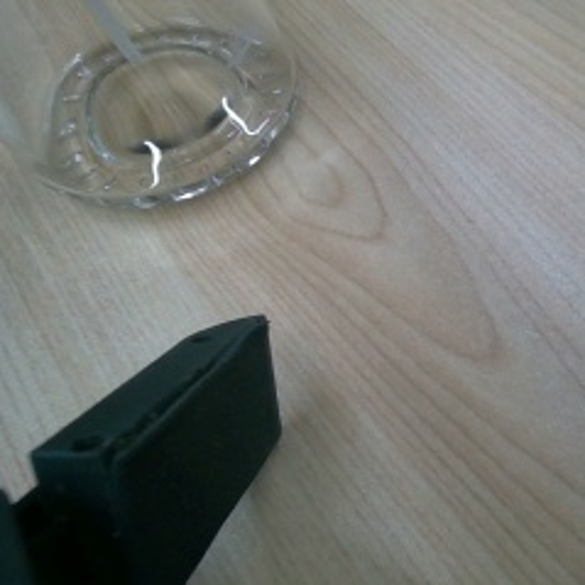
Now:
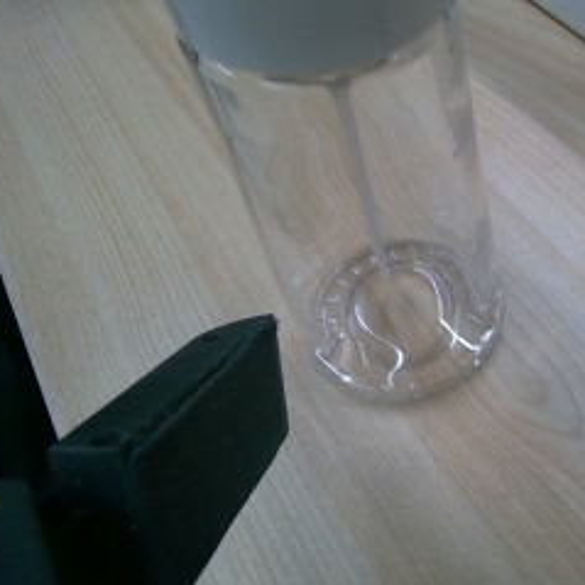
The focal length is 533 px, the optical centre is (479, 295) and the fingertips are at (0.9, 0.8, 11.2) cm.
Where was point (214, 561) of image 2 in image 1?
out of view
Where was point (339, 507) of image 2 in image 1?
[46, 338]
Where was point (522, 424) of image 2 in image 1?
[307, 229]
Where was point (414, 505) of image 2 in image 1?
[150, 329]
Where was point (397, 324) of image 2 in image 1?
[153, 116]
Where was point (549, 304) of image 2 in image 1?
[361, 93]
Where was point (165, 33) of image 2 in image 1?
out of view
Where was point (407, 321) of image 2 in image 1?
[166, 113]
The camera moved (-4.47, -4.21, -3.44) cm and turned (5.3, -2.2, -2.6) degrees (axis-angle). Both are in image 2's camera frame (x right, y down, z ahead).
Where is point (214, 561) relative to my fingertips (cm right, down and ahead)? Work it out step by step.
In image 1: out of view, so can't triangulate
Estimated depth ≈ 13.4 cm
Right of the camera ≈ -6.8 cm
Down from the camera ≈ 6.8 cm
From the fingertips = (right, down, depth) - fingertips = (-6.8, 6.8, 13.4) - (0.9, 0.8, 11.2) = (-7.7, 6.0, 2.2) cm
Is that point where the fingertips would close? no
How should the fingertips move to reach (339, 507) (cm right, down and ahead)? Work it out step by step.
In image 1: (46, 338)
Lens distortion: small
Corrected for the turn = (46, 338) rotated by (-5.3, 2.2, 2.6) degrees = (72, 367)
Disparity in x = 72 - 339 = -267 px
Pixels from centre = 72 - 479 = -407 px
Depth = (focal length × move right - pixels from centre × move ahead) / disparity = (533 × (-4.47) - (-407) × (-3.44)) / (-267) = (-2382.51 - 1400.08) / (-267) = -3782.59 / (-267) = 14.2 cm
Right of the camera = (x - centre x) × depth / focal length = (339 - 479) × 14.2 / 533 = -3.7 cm
Down from the camera = (y - centre y) × depth / focal length = (507 - 295) × 14.2 / 533 = 5.6 cm
From the fingertips = (right, down, depth) - fingertips = (-3.7, 5.6, 14.2) - (0.9, 0.8, 11.2) = (-4.6, 4.8, 3.0) cm
Is that point where the fingertips would close? no
